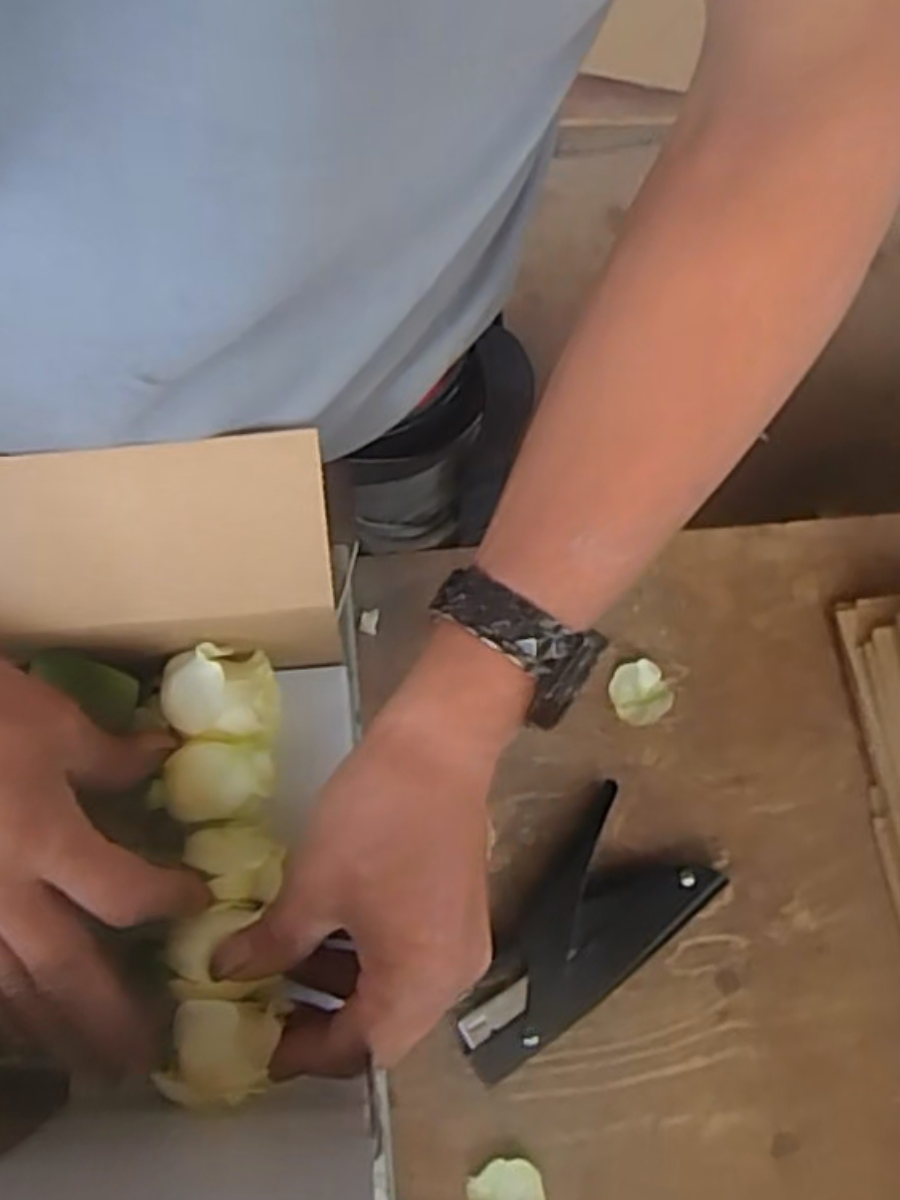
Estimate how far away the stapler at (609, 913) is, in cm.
47.5
